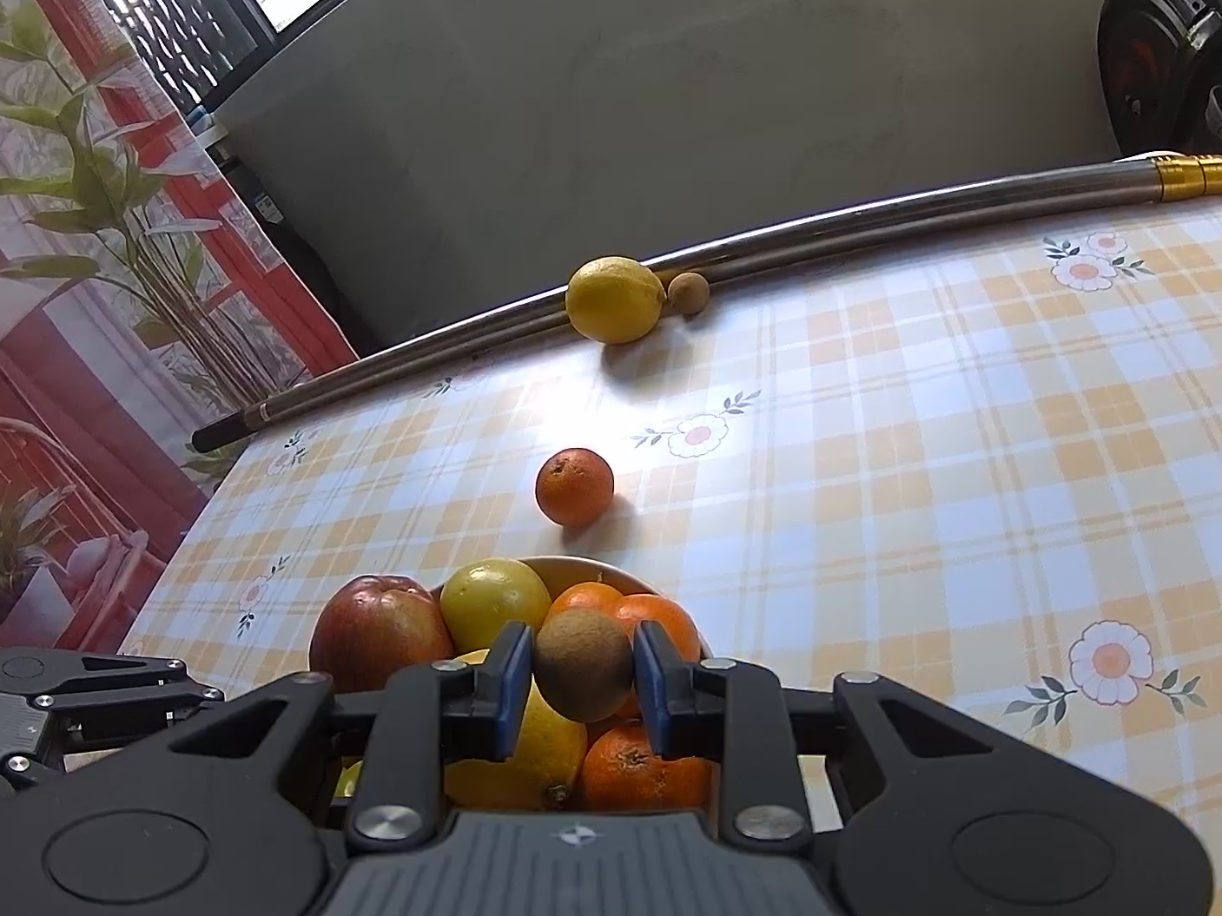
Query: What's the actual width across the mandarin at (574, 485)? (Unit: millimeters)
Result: 38 mm.
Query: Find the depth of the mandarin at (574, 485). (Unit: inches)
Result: 11.7 in.
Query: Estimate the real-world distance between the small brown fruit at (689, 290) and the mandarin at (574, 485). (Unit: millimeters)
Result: 172 mm.
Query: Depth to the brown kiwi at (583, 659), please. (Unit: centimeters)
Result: 12.3 cm.
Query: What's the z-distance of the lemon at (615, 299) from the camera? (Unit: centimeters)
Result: 38.6 cm.
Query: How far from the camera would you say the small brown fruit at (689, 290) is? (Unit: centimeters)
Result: 39.5 cm.
